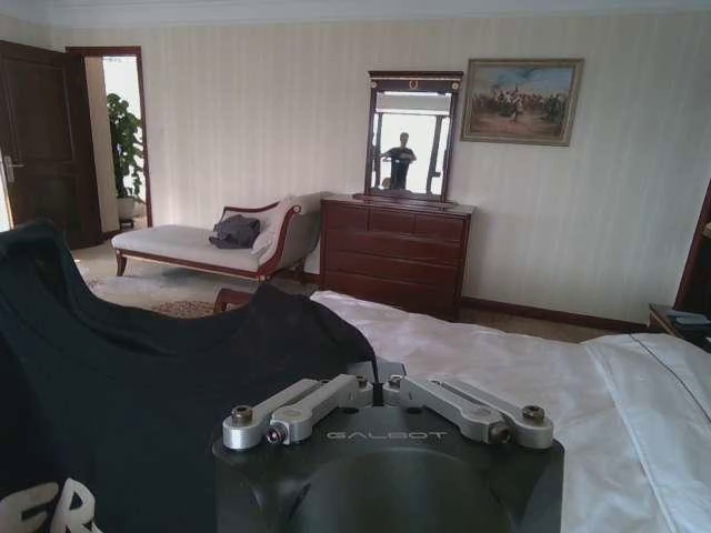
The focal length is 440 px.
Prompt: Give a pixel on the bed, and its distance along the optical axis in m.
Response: 500,355, 1.6 m

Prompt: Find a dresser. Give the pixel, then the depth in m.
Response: 394,250, 3.4 m

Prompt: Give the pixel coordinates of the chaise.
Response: 190,243

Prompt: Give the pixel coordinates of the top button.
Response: I don't see the top button anywhere in the frame.

